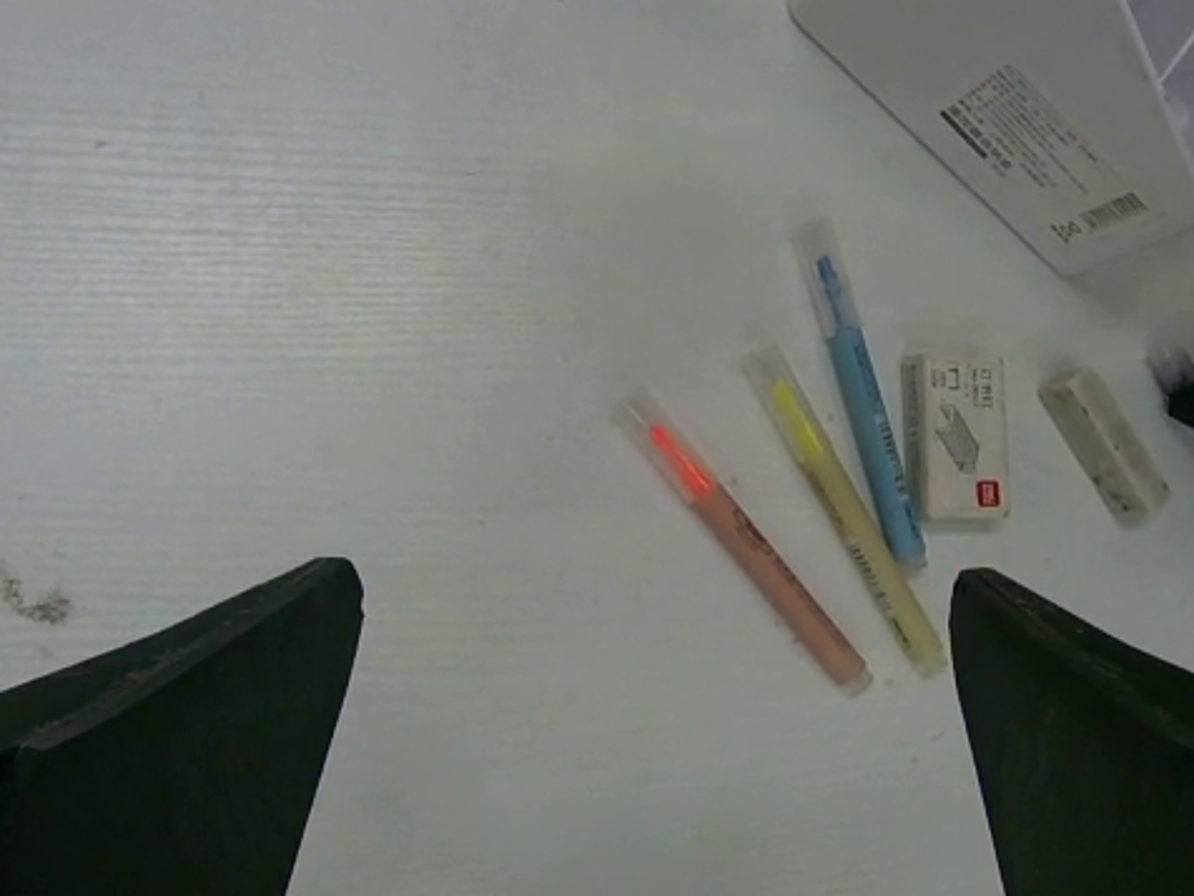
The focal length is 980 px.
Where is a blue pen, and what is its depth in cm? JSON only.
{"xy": [813, 242], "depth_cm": 32.3}
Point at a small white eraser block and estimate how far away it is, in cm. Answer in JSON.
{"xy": [1077, 400], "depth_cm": 32.6}
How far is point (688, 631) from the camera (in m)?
0.30
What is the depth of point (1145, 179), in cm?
28.4
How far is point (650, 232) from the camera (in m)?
0.31
